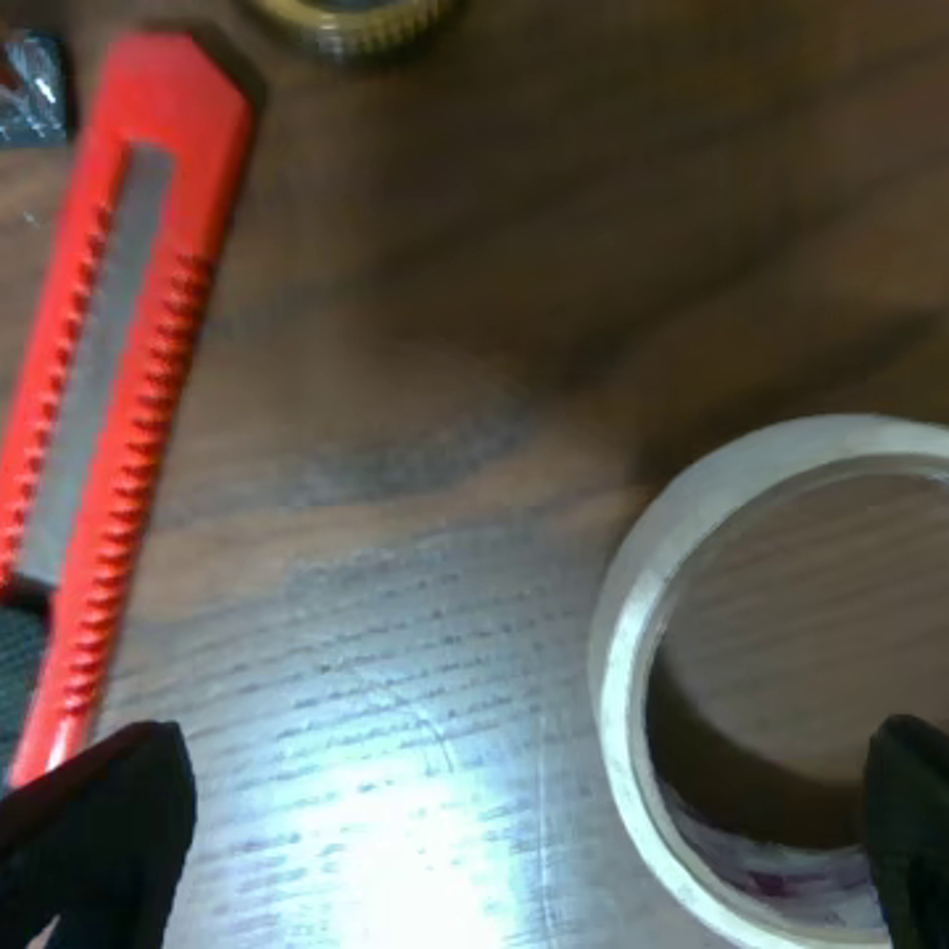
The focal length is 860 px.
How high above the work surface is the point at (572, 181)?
around 0.0 inches

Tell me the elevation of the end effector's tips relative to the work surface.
around 2.4 inches

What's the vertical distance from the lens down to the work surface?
around 5.9 inches

